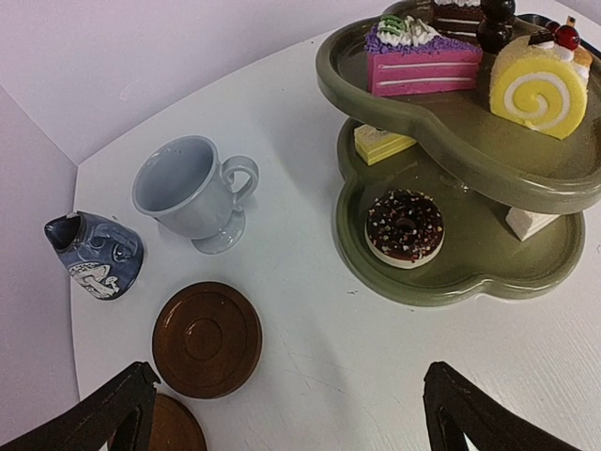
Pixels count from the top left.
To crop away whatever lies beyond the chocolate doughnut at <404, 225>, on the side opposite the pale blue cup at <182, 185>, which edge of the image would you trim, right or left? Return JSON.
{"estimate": "right"}

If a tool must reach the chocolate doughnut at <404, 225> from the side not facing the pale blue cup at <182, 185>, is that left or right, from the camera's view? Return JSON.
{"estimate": "right"}

